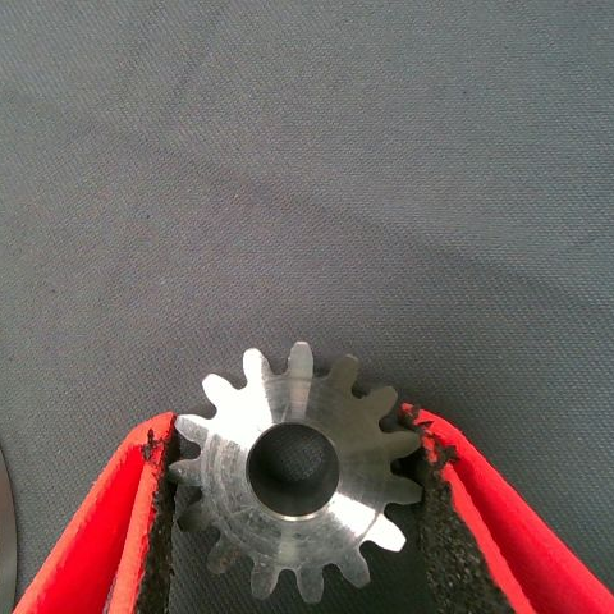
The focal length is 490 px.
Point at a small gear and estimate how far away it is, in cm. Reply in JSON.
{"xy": [305, 523], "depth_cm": 7.7}
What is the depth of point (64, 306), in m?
0.113
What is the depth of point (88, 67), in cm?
11.6
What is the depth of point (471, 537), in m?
0.066
